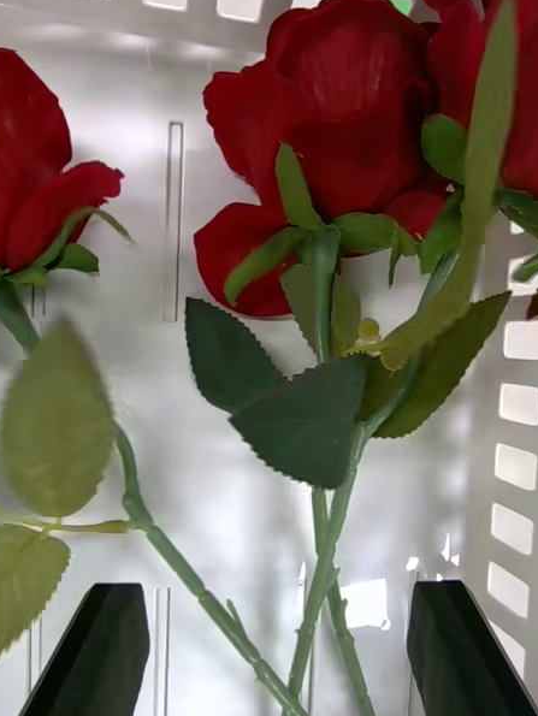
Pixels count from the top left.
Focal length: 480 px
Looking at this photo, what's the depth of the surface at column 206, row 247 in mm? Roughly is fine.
172
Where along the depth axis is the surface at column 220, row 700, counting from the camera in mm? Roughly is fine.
191
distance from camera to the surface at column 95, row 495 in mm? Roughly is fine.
177
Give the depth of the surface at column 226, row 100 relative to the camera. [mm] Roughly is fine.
149
